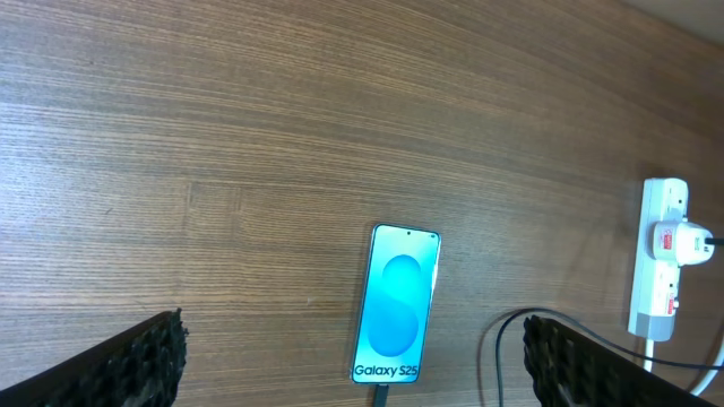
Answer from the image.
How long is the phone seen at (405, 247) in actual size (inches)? approx. 5.7 in
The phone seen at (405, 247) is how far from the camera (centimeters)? approx. 34.3 cm
